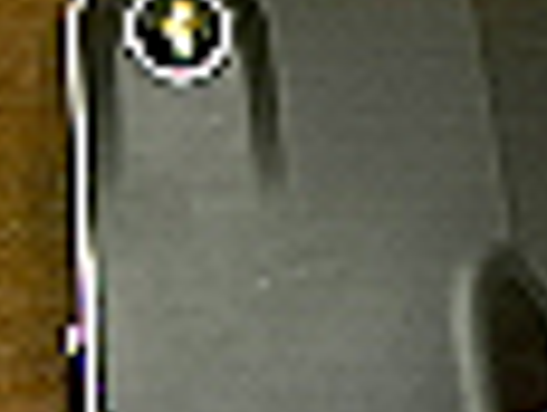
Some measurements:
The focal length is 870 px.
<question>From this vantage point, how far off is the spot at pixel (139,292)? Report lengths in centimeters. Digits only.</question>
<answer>44.1</answer>
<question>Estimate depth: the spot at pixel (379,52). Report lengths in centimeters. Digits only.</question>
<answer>48.4</answer>
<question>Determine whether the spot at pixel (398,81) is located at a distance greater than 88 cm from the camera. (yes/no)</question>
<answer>No</answer>
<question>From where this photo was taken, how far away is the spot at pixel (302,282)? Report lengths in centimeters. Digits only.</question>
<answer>45.0</answer>
